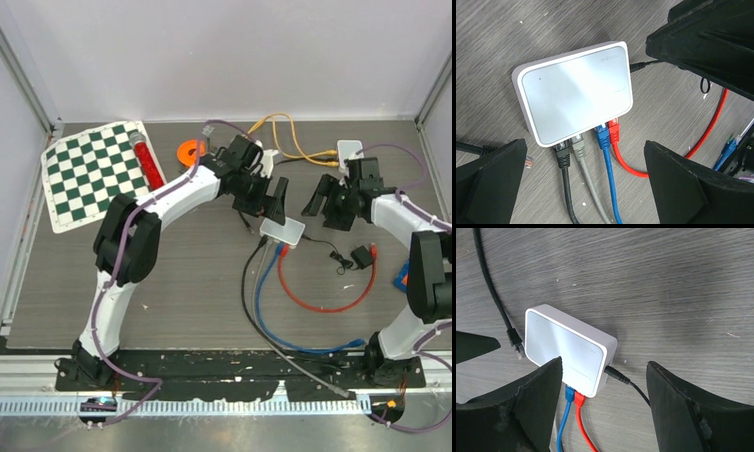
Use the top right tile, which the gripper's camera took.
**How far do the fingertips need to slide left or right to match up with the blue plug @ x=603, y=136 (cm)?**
1.8 centimeters to the right

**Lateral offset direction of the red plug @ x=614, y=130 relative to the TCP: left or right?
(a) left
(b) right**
b

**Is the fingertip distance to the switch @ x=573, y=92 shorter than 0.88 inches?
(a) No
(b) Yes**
a

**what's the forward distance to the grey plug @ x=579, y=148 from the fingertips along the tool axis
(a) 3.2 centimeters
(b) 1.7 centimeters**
a

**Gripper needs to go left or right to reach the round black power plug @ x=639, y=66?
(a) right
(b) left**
a

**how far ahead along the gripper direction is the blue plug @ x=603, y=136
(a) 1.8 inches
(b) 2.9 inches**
a

